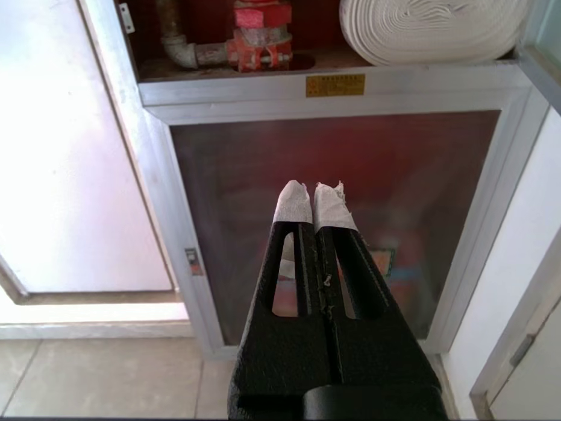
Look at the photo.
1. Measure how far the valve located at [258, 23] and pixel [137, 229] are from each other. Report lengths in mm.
Best guess: 715 mm.
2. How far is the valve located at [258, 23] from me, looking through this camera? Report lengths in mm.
Maybe 609 mm.
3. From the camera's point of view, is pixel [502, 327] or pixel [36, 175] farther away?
That would be pixel [36, 175].
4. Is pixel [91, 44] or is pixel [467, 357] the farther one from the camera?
It would be pixel [467, 357].
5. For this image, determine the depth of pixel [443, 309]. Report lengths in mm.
Its depth is about 984 mm.
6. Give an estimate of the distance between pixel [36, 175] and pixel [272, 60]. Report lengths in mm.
Roughly 728 mm.
